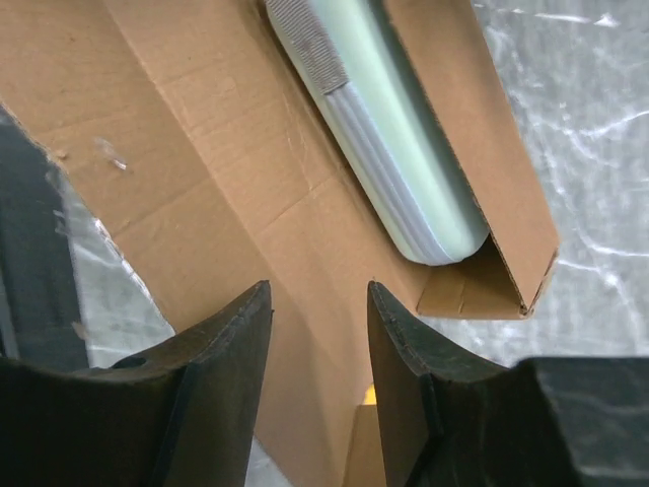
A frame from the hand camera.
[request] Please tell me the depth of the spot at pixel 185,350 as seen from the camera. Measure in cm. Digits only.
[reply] 8.3
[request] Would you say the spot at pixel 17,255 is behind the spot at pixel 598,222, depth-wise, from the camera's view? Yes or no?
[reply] no
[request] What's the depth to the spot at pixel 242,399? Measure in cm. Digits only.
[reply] 10.2
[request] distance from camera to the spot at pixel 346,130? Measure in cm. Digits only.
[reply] 19.1
